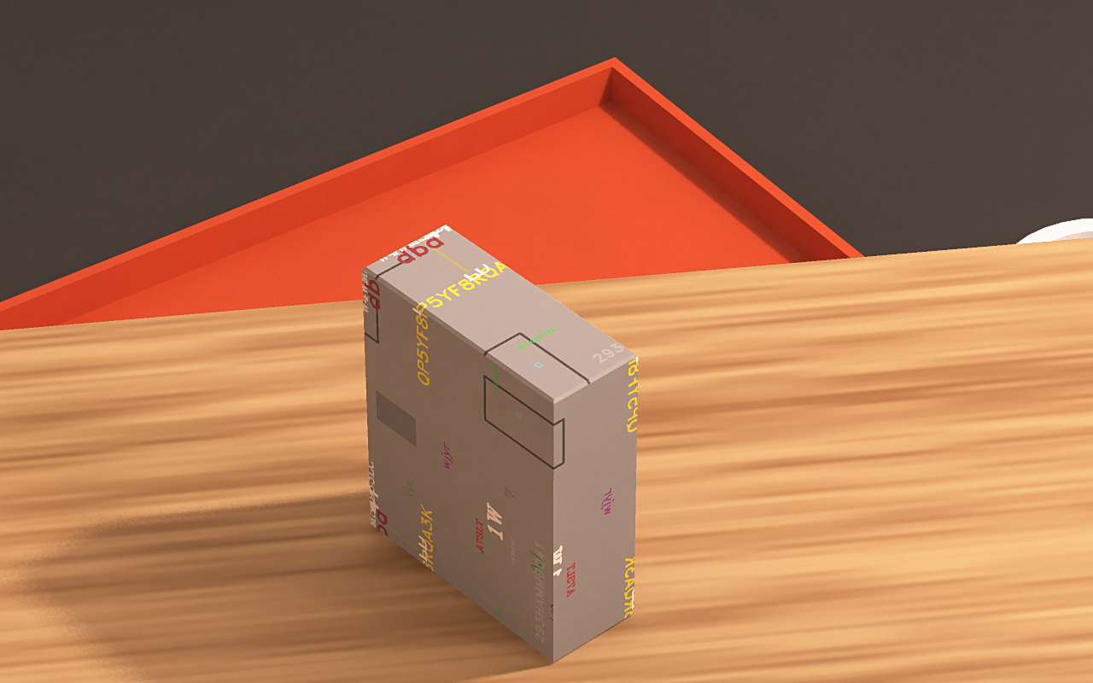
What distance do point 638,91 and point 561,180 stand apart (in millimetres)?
53

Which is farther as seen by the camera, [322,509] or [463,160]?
[463,160]

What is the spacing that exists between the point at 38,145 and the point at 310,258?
0.455 ft

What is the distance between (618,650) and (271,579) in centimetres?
9.6

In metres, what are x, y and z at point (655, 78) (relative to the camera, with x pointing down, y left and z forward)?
(-0.109, -0.045, 1.690)

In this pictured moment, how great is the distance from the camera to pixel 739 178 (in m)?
1.609

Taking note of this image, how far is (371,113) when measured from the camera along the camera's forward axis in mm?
1671

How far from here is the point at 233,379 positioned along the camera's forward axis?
45.16 inches

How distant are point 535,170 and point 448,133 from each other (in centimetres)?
3.8

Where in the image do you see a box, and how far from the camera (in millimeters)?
(501, 440), 1027 millimeters

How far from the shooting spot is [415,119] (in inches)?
65.64

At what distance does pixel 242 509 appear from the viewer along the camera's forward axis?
1.103m

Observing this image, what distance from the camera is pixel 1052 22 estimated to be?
1.723m

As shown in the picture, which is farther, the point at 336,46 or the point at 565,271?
the point at 336,46

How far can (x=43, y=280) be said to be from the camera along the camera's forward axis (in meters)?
1.583

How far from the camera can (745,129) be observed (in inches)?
65.43

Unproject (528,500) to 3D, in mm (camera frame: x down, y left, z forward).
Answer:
(40, 5, 1030)

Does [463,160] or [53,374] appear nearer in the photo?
[53,374]
